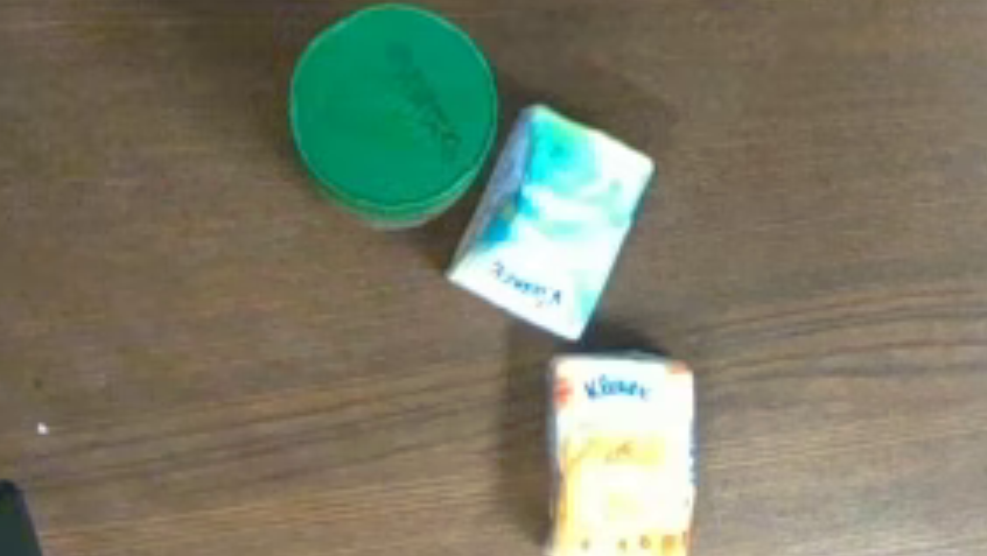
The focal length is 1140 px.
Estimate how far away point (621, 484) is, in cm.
41.4
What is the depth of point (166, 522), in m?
0.405
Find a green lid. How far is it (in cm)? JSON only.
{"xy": [393, 103], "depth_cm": 36.2}
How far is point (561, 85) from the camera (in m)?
0.460
